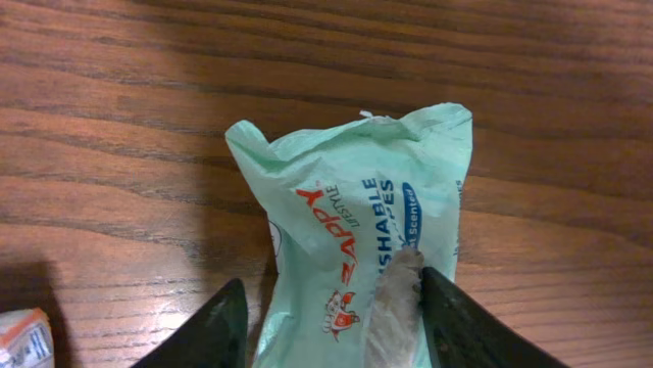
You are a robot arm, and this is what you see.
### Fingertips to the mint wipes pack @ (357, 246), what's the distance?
1.9 cm

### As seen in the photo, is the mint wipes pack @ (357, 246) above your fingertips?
yes

